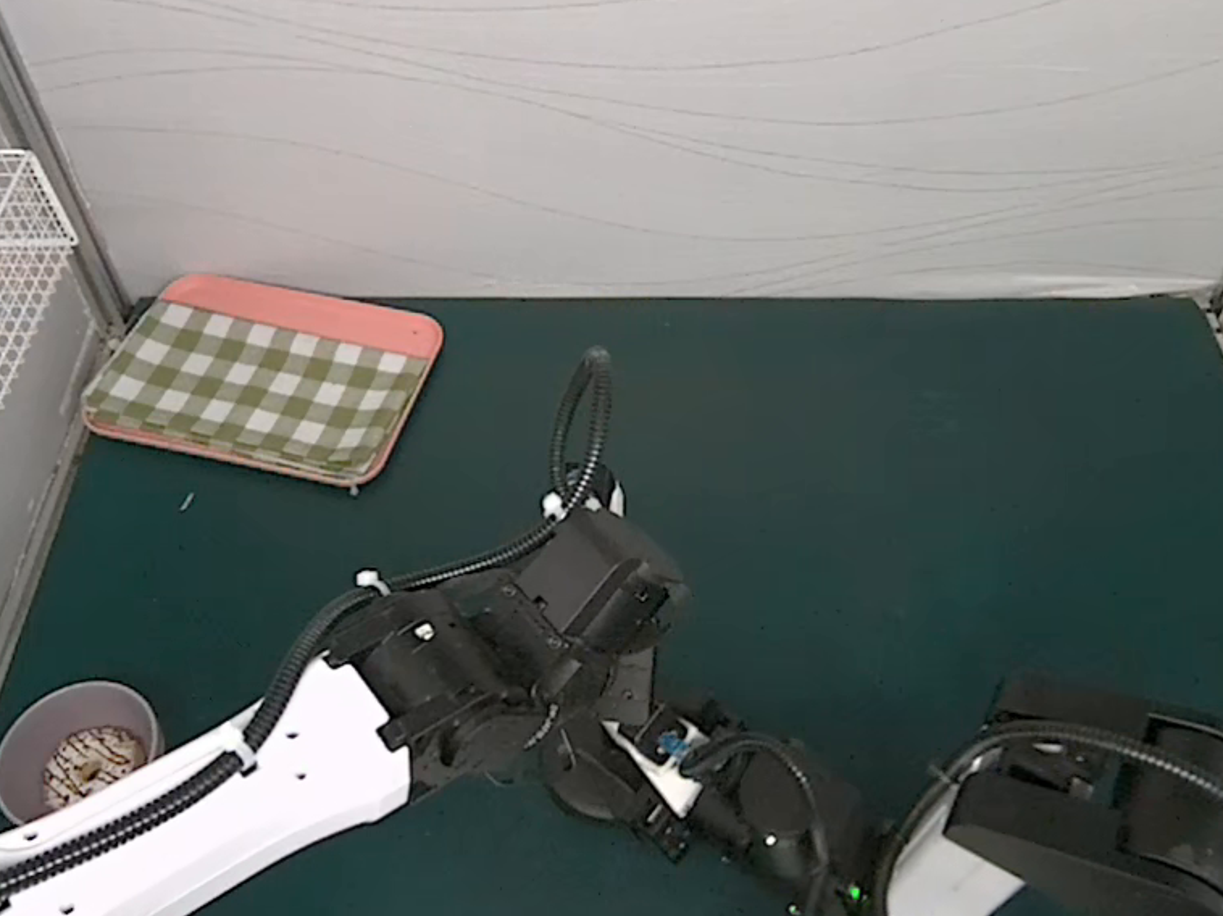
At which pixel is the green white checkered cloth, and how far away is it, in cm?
(225, 384), 116.2 cm
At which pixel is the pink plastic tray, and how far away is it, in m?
(262, 305), 1.232 m
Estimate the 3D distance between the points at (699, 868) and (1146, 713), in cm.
43.0
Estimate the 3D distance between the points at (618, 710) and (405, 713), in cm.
20.8
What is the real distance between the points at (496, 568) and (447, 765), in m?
0.104
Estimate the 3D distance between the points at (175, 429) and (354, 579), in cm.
62.4
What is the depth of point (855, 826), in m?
0.686
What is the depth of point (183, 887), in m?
0.450
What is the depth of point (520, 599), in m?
0.575
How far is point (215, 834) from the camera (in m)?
0.460
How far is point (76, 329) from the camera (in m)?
1.226
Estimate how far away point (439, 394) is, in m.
1.181
